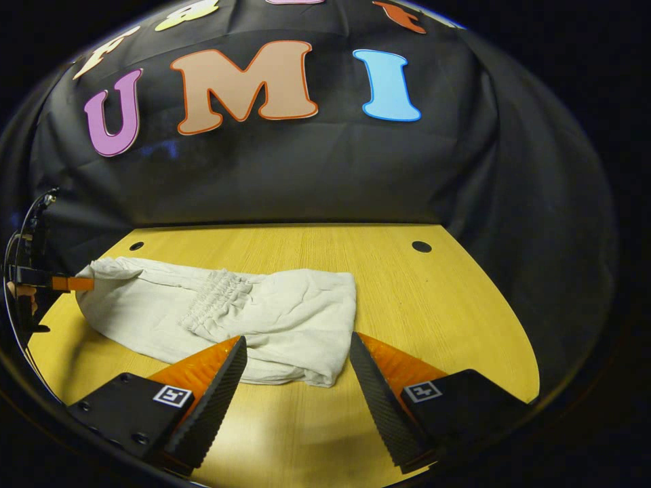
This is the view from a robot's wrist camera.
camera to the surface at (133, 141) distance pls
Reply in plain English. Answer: 388 millimetres from the camera.
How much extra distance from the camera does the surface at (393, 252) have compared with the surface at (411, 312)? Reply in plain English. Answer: Something like 176 millimetres.
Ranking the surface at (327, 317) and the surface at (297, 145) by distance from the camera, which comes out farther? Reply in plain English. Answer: That would be the surface at (297, 145).
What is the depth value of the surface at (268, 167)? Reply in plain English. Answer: Looks like 514 millimetres.
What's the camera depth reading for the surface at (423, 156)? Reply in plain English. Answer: 510 millimetres.
